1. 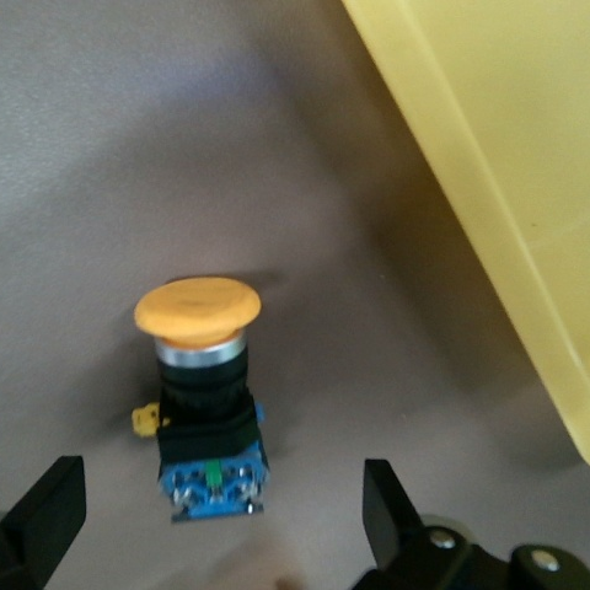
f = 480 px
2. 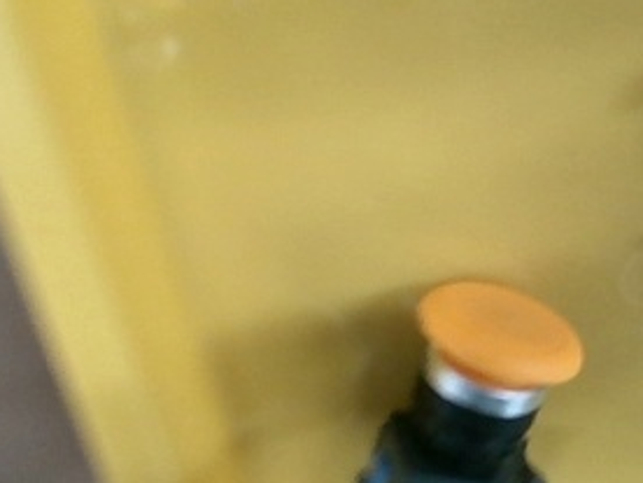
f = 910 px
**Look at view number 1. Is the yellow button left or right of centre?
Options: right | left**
left

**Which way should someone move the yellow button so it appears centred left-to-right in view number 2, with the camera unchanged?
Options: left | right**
left

